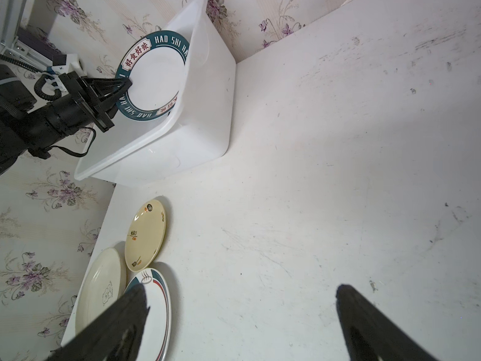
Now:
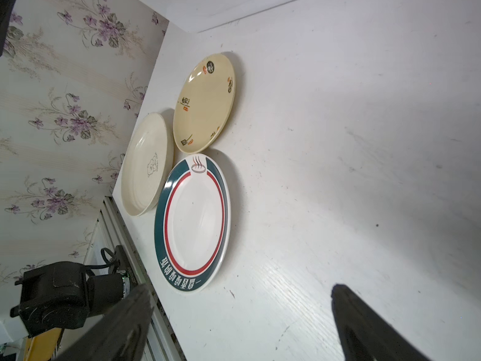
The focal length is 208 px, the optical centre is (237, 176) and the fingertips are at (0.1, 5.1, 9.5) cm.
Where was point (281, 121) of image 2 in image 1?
[193, 232]
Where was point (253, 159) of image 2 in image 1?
[182, 260]
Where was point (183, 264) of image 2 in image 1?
out of view
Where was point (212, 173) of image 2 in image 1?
[157, 279]
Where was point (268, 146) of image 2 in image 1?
[189, 249]
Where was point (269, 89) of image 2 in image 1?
[185, 215]
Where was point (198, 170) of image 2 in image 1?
[146, 281]
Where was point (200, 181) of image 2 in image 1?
[148, 289]
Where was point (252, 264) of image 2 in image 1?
[190, 335]
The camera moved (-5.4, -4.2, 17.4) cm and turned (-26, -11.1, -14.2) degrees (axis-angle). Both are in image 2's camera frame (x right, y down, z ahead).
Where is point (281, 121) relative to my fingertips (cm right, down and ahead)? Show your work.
In image 1: (193, 232)
Lens distortion: small
Without the rotation = (193, 232) rotated by (26, 11.1, 14.2) degrees = (234, 129)
Shift in x = 234 - 281 = -47 px
Pixels from centre = 234 - 237 = -3 px
Depth = (focal length × move right - pixels from centre × move ahead) / shift = (208 × (-5.4) - (-3) × 17.4) / (-47) = (-1123.2 - (-52.2)) / (-47) = -1071 / (-47) = 22.8 cm
Right of the camera ≈ 4.9 cm
Down from the camera ≈ -5.6 cm
From the fingertips = (right, down, depth) - fingertips = (4.9, -5.6, 22.8) - (0.1, 5.1, 9.5) = (4.8, -10.7, 13.3) cm
Between the fingers? no
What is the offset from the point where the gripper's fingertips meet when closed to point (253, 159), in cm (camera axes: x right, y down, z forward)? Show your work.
In image 1: (182, 260)
Lens distortion: small
Without the rotation = (182, 260) rotated by (26, 11.1, 14.2) degrees = (220, 151)
Shift in x = 220 - 253 = -33 px
Pixels from centre = 220 - 237 = -17 px
Depth = (focal length × move right - pixels from centre × move ahead) / shift = (208 × (-5.4) - (-17) × 17.4) / (-33) = (-1123.2 - (-295.8)) / (-33) = -827.4 / (-33) = 25.1 cm
Right of the camera ≈ 2.0 cm
Down from the camera ≈ -1.9 cm
From the fingertips = (right, down, depth) - fingertips = (2.0, -1.9, 25.1) - (0.1, 5.1, 9.5) = (1.9, -7.0, 15.6) cm
Between the fingers? no
